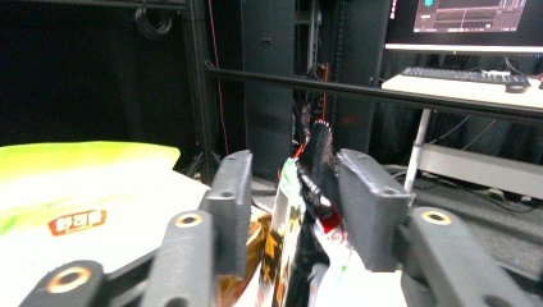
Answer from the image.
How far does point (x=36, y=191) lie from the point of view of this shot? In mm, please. Close to 190 mm.
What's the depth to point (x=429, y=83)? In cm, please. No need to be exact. Around 105 cm.
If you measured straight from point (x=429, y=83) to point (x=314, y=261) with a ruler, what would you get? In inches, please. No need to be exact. It comes to 46 in.
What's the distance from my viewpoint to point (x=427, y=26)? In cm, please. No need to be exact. Close to 125 cm.
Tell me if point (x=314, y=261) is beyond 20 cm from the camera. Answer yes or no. No
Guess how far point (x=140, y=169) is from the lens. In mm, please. 224 mm from the camera.
